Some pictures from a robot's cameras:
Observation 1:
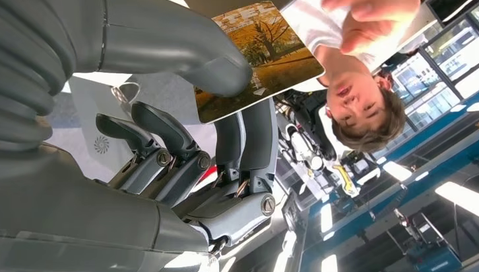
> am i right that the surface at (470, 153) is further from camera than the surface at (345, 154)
yes
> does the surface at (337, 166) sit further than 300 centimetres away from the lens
no
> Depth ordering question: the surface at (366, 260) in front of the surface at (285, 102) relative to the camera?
no
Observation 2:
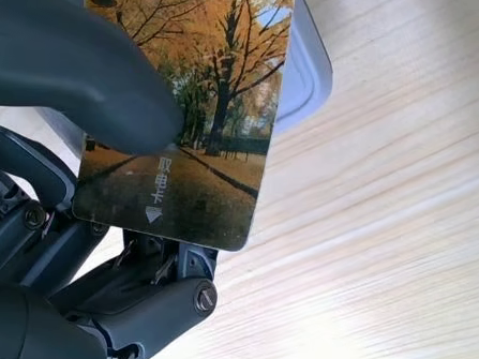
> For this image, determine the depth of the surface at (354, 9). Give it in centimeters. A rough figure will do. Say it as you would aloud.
nineteen centimetres
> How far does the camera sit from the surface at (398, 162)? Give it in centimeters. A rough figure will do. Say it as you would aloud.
twenty-two centimetres
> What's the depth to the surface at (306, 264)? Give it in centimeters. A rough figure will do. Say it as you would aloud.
twenty-six centimetres
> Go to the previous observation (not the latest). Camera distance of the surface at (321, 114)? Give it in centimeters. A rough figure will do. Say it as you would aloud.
one hundred seventy-three centimetres
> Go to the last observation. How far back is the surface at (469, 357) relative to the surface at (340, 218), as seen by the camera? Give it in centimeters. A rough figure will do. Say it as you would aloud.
six centimetres
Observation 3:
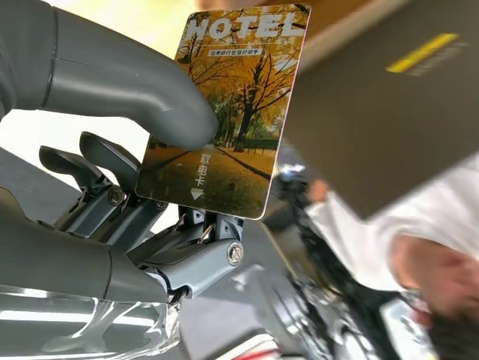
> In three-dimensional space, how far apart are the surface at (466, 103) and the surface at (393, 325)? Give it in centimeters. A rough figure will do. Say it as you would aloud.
one hundred fifty-one centimetres
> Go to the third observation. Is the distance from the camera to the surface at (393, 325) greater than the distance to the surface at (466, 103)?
yes
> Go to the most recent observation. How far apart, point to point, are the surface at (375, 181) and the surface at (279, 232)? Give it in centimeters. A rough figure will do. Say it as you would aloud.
two hundred thirty-four centimetres
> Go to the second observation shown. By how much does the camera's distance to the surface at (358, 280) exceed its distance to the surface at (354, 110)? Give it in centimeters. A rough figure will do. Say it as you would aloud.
six centimetres
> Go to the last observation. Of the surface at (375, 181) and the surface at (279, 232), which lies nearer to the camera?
the surface at (375, 181)
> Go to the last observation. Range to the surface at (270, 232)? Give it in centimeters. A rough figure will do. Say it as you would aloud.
two hundred fifty-five centimetres
